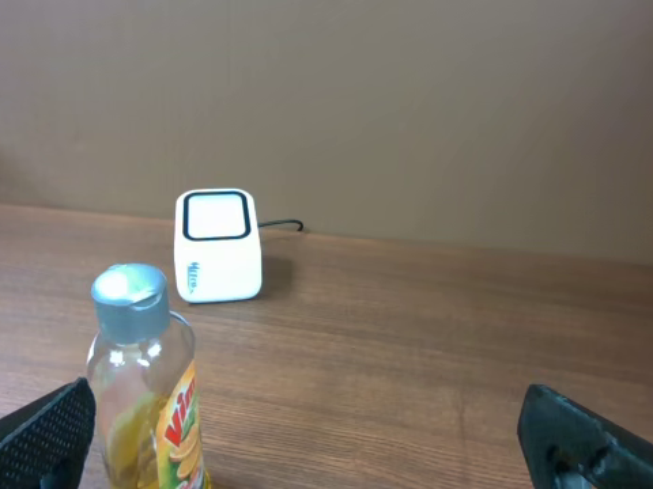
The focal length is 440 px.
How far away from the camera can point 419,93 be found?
21.51 inches

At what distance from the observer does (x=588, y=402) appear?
366mm

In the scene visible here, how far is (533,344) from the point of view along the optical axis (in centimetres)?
43.3

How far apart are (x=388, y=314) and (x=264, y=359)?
0.476 feet

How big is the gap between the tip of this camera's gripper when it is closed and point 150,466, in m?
0.153

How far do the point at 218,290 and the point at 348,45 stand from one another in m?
0.329

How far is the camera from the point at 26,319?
42.2 cm

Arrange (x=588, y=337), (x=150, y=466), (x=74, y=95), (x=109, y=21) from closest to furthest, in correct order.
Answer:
(x=150, y=466)
(x=588, y=337)
(x=109, y=21)
(x=74, y=95)

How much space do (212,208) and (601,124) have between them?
0.471 meters

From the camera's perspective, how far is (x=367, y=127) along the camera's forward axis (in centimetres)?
57.2

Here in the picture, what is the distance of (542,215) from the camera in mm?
596

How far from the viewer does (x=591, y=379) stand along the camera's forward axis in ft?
1.285

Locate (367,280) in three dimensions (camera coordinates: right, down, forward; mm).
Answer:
(49, 43, 529)

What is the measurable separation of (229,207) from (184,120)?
181 millimetres

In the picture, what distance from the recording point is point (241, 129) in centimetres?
59.4

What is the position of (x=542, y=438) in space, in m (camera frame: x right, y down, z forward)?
(0.042, 0.038, 0.088)

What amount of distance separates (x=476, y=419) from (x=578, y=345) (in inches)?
6.42

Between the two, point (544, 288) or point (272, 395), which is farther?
point (544, 288)

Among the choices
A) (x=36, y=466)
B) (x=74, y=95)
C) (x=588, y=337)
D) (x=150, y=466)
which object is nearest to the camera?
(x=36, y=466)

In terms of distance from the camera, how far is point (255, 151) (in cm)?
60.5

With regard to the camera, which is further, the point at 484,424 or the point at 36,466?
the point at 484,424

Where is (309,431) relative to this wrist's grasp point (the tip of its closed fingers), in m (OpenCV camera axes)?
(-0.008, 0.102, 0.227)

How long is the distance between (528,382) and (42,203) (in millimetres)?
722

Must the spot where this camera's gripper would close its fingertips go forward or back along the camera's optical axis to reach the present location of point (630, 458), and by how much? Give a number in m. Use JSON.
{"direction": "back", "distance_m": 0.029}

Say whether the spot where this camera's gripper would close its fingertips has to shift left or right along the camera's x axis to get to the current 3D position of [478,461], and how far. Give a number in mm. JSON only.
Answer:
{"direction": "right", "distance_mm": 109}

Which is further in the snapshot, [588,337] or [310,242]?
[310,242]

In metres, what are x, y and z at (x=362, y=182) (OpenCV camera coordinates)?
(0.048, -0.085, 0.606)
